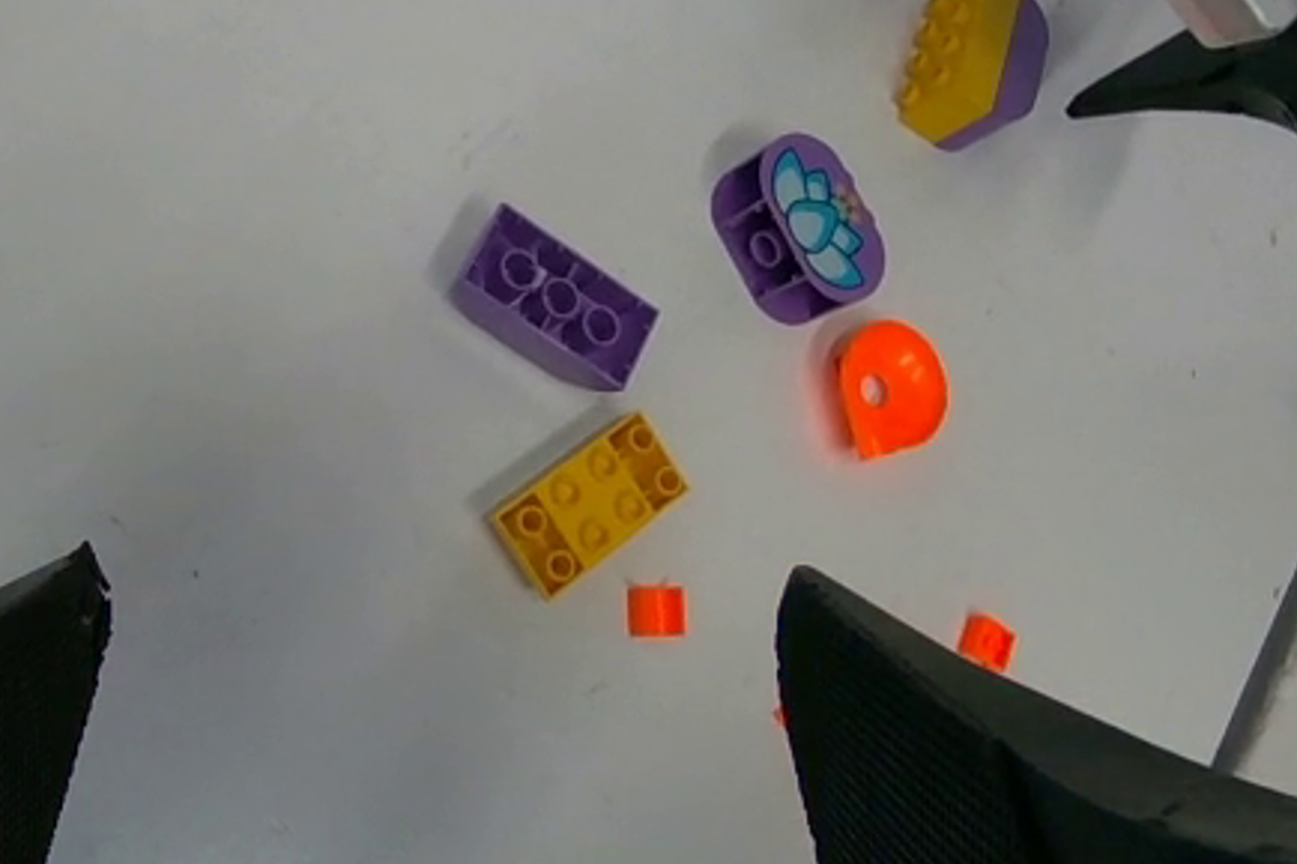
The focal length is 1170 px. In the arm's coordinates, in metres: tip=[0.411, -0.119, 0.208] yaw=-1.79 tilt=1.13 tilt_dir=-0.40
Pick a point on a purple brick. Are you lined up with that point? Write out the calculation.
Purple brick: pixel (551, 294)
Spot straight below the gripper: (208, 649)
Error right in the image ≈ 0.098 m
Error up in the image ≈ 0.115 m
Image right, in the arm's axes = (cos(yaw), sin(yaw)) = (cos(-1.79), sin(-1.79)) = (-0.217, -0.976)
Image up, in the arm's axes = (-sin(yaw), cos(yaw)) = (0.976, -0.217)
Move = error right * image right + error up * image up = 0.098 * (-0.217, -0.976) + 0.115 * (0.976, -0.217) = (0.091, -0.121) m
New position = tip + move = (0.411, -0.119) + (0.091, -0.121) = (0.502, -0.240) m
Length of the move = sqrt(0.091^2 + (-0.121)^2) = 0.151 m
Lined up (within 0.02 m)? 0.151 >= 0.02, so no
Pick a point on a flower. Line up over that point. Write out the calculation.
Flower: pixel (799, 228)
Spot straight below the gripper: (208, 649)
Error right in the image ≈ 0.185 m
Error up in the image ≈ 0.147 m
Image right, in the arm's axes = (cos(yaw), sin(yaw)) = (cos(-1.79), sin(-1.79)) = (-0.217, -0.976)
Image up, in the arm's axes = (-sin(yaw), cos(yaw)) = (0.976, -0.217)
Move = error right * image right + error up * image up = 0.185 * (-0.217, -0.976) + 0.147 * (0.976, -0.217) = (0.103, -0.212) m
New position = tip + move = (0.411, -0.119) + (0.103, -0.212) = (0.514, -0.331) m
Length of the move = sqrt(0.103^2 + (-0.212)^2) = 0.236 m
Lined up before moving (within 0.02 m)? 0.236 >= 0.02, so no
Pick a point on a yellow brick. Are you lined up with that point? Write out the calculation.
Yellow brick: pixel (590, 503)
Spot straight below the gripper: (208, 649)
Error right in the image ≈ 0.111 m
Error up in the image ≈ 0.048 m
Image right, in the arm's axes = (cos(yaw), sin(yaw)) = (cos(-1.79), sin(-1.79)) = (-0.217, -0.976)
Image up, in the arm's axes = (-sin(yaw), cos(yaw)) = (0.976, -0.217)
Move = error right * image right + error up * image up = 0.111 * (-0.217, -0.976) + 0.048 * (0.976, -0.217) = (0.023, -0.119) m
New position = tip + move = (0.411, -0.119) + (0.023, -0.119) = (0.434, -0.238) m
Length of the move = sqrt(0.023^2 + (-0.119)^2) = 0.121 m
Lined up (within 0.02 m)? 0.121 >= 0.02, so no
